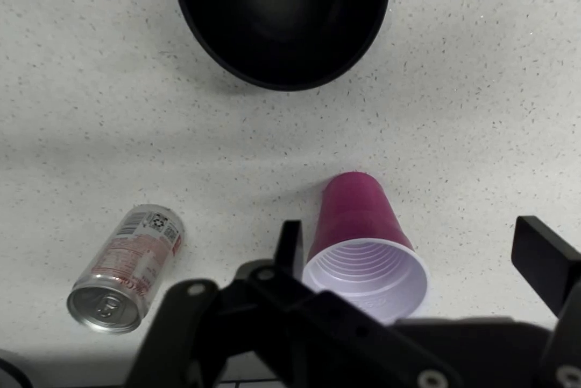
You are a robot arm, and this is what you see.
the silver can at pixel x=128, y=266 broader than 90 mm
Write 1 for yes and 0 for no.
0
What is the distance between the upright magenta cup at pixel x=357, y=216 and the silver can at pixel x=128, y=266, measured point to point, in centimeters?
18.1
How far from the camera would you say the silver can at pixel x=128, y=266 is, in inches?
12.0
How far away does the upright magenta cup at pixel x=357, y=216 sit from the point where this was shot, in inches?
11.1
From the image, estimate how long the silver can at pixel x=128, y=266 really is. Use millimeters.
113
